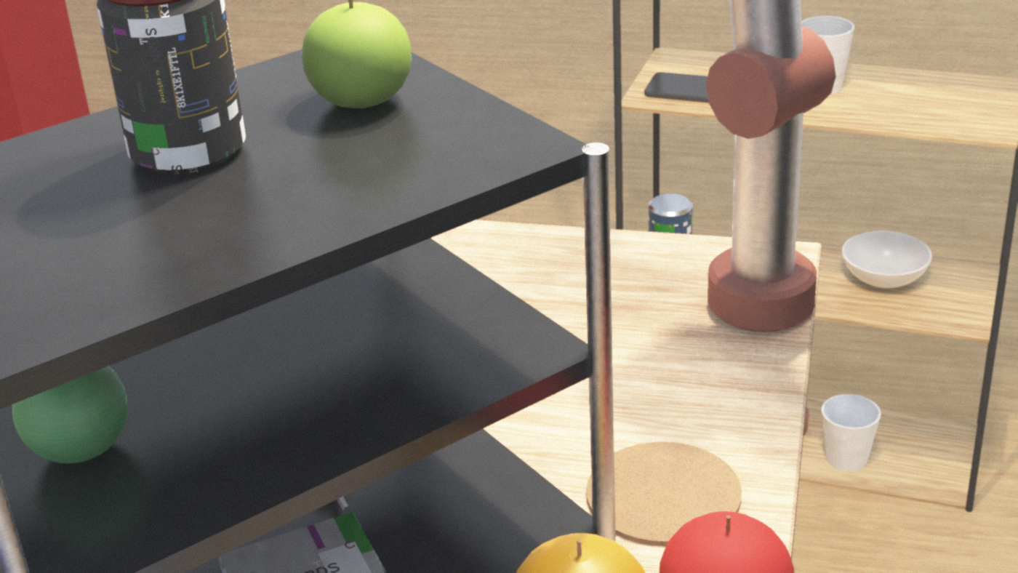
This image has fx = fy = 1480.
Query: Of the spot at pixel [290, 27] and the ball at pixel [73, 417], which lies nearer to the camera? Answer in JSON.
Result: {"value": "ball at pixel [73, 417]"}
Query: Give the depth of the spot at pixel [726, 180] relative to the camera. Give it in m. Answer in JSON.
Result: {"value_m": 3.2}
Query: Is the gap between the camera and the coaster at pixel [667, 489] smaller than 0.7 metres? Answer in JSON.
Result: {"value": false}
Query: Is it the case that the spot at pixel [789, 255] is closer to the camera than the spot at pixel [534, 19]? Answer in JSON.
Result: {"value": true}
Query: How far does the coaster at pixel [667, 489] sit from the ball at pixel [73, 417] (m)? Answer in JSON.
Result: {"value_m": 0.4}
